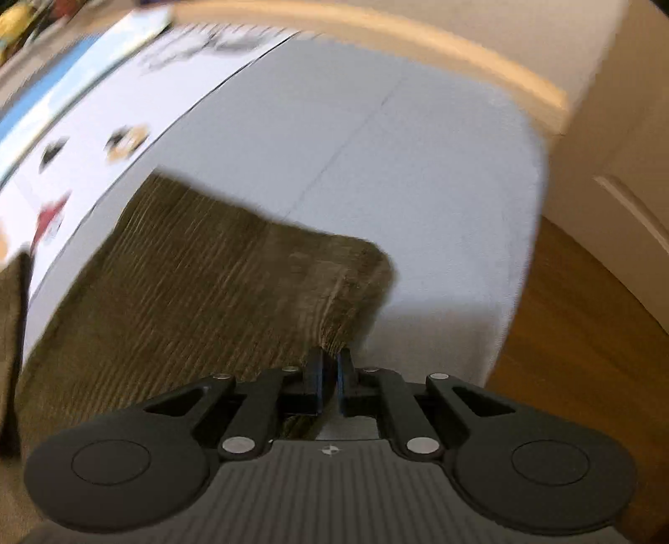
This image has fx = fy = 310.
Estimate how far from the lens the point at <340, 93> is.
0.28m
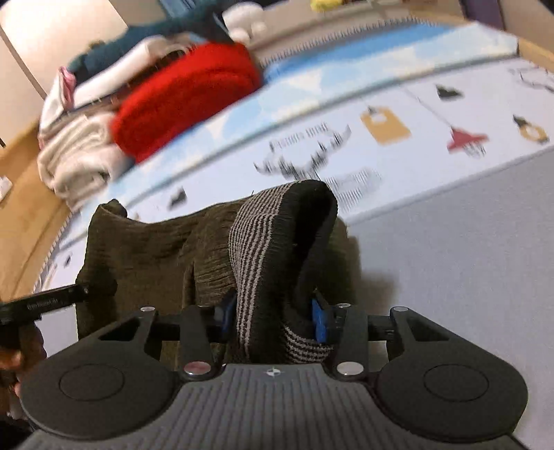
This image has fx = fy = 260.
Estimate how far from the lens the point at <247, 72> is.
0.72m
